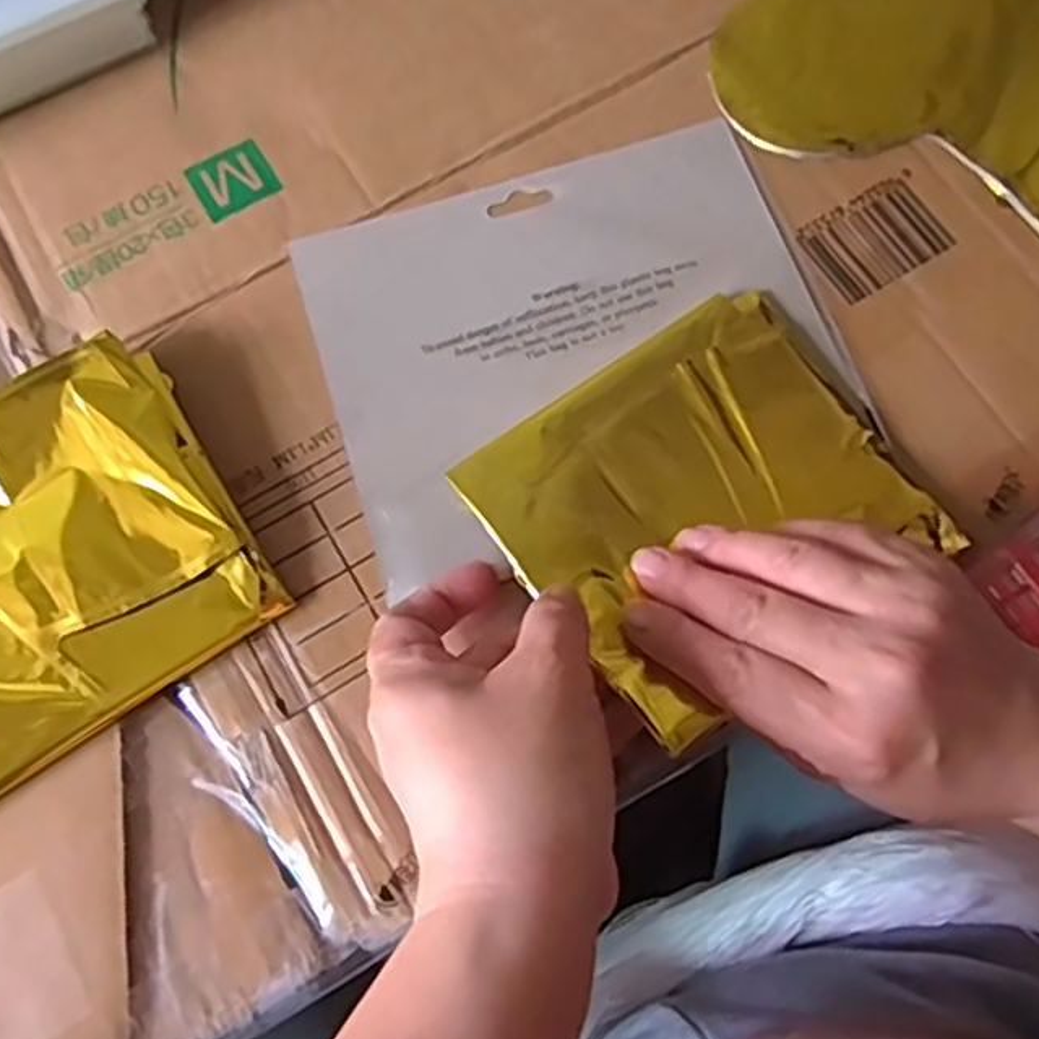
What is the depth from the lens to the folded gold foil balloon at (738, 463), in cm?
35.1
